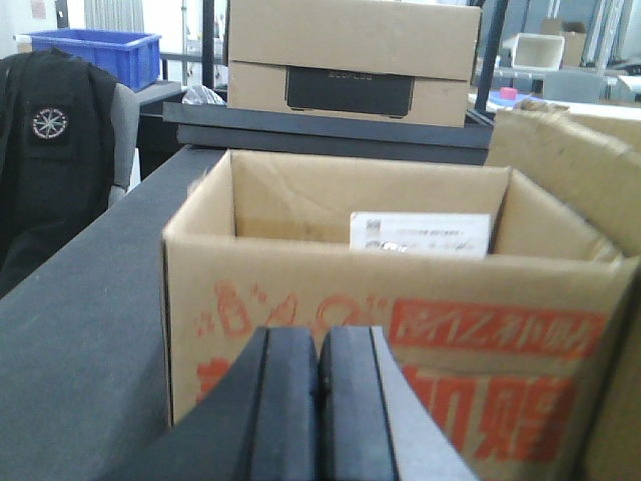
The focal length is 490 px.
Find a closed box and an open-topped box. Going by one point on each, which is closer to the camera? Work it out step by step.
Closed box: at (351, 60), depth ~ 91.5 cm
Open-topped box: at (401, 332), depth ~ 21.4 cm
Comparison: 21.4 < 91.5
Closer: open-topped box
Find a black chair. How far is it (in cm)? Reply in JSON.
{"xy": [60, 150], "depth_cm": 107.1}
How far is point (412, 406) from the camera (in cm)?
7.8
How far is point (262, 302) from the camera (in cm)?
21.1
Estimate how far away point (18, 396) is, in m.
0.327
